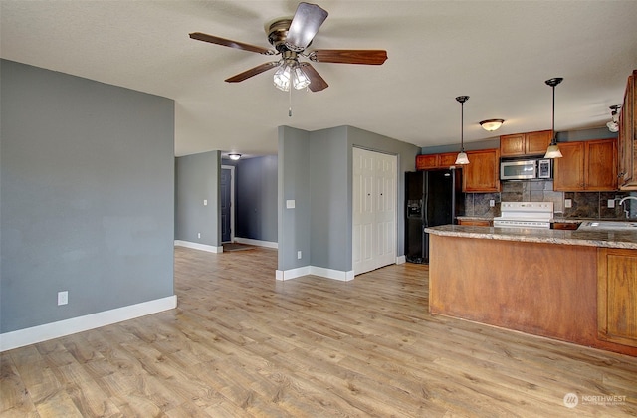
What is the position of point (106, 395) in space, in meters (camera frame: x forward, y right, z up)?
(2.09, -1.34, -1.18)

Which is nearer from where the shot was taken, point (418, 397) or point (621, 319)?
point (418, 397)

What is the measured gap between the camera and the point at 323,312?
3.63 m

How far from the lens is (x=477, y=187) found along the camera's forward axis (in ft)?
19.8

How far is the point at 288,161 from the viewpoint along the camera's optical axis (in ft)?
16.8

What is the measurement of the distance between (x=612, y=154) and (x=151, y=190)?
6.28 meters

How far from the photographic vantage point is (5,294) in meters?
2.70

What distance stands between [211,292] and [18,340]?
1983mm

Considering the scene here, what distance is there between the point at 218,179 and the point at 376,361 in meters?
6.02

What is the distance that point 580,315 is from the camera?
2830 mm

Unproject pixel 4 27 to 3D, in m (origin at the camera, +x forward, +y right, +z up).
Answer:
(2.19, -2.07, 1.20)

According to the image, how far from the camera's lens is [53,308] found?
9.61 ft

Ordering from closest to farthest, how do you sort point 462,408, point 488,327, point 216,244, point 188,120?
point 462,408, point 488,327, point 188,120, point 216,244

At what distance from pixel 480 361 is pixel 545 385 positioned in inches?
16.8

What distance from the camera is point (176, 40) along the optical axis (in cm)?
237

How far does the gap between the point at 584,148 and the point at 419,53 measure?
13.6ft

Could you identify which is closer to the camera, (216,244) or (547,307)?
(547,307)

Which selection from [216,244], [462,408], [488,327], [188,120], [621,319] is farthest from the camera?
[216,244]

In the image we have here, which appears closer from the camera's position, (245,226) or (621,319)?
(621,319)

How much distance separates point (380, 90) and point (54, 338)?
3.81 meters

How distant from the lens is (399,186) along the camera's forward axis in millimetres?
6367

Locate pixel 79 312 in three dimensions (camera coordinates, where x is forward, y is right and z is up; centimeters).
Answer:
(307, -222, -95)

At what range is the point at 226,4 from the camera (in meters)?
1.95
